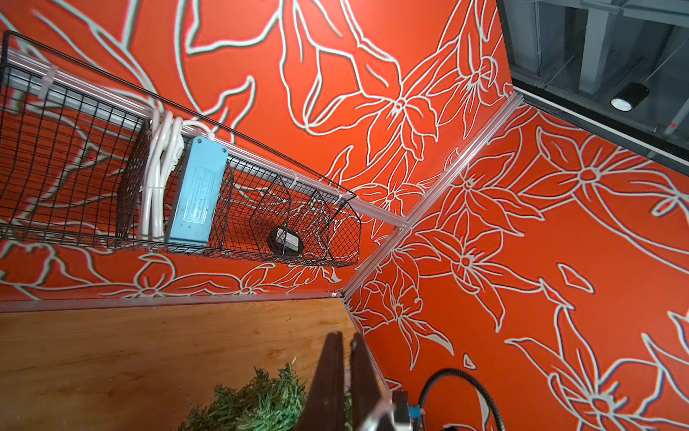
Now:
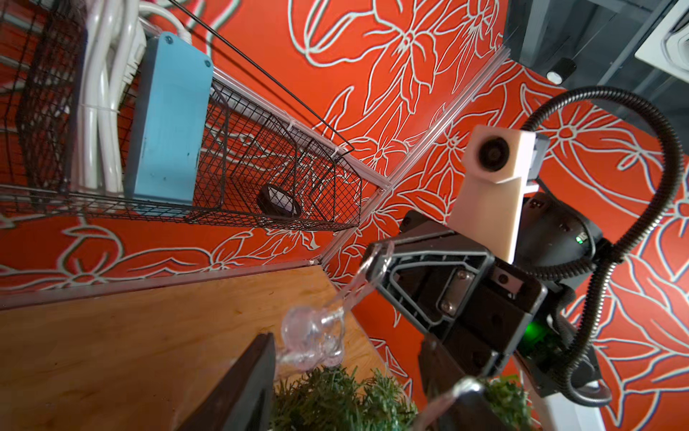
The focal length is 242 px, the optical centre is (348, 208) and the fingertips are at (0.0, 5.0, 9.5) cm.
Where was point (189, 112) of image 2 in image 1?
[208, 184]
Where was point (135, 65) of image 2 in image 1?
[177, 160]
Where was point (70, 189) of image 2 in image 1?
[133, 235]
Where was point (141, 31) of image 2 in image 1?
[181, 140]
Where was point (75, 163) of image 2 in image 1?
[138, 220]
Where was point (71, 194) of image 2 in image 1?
[133, 239]
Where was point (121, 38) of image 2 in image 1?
[169, 146]
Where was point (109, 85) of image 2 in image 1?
[160, 173]
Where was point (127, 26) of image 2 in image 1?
[172, 139]
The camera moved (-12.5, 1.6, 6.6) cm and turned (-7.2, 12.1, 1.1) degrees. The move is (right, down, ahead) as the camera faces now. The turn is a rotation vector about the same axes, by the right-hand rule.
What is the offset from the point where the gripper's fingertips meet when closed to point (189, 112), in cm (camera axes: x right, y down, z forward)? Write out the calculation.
In image 1: (208, 184)
Lens distortion: small
With the camera's turn undone = (208, 184) rotated by (7.2, -12.1, -1.1) degrees = (124, 150)
Disparity in x = 124 - 189 = -65 px
Pixels from centre = 124 - 348 = -224 px
Depth = (focal length * move right - pixels from centre * move ahead) / disparity = (242 * (-12.5) - (-224) * 6.6) / (-65) = (-3025 - (-1478.4)) / (-65) = -1546.6 / (-65) = 23.8 cm
Right of the camera: about -15.7 cm
Down from the camera: about -8.9 cm
Offset = (right, down, depth) - fingertips = (-15.7, -8.9, 23.8) - (0.0, 5.0, 9.5) = (-15.7, -13.9, 14.3) cm
Would closing now pinch that exact spot? no
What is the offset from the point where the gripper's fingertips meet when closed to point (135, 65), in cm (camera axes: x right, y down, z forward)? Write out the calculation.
In image 1: (177, 160)
Lens distortion: small
With the camera's turn undone = (177, 160) rotated by (7.2, -12.1, -1.1) degrees = (74, 118)
Disparity in x = 74 - 135 = -61 px
Pixels from centre = 74 - 348 = -274 px
Depth = (focal length * move right - pixels from centre * move ahead) / disparity = (242 * (-12.5) - (-274) * 6.6) / (-61) = (-3025 - (-1808.4)) / (-61) = -1216.6 / (-61) = 19.9 cm
Right of the camera: about -17.6 cm
Down from the camera: about -11.1 cm
Offset = (right, down, depth) - fingertips = (-17.6, -11.1, 19.9) - (0.0, 5.0, 9.5) = (-17.6, -16.1, 10.4) cm
Would closing now pinch that exact spot? no
